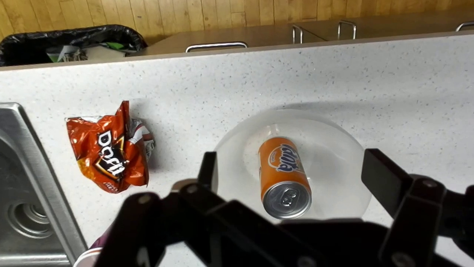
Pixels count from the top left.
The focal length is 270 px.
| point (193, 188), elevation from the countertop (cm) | 25.1 |
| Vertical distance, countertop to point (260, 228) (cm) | 28.2 |
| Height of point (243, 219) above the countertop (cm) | 27.7 |
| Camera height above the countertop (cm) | 34.3 |
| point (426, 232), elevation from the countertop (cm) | 28.4 |
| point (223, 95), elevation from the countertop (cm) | 0.0 |
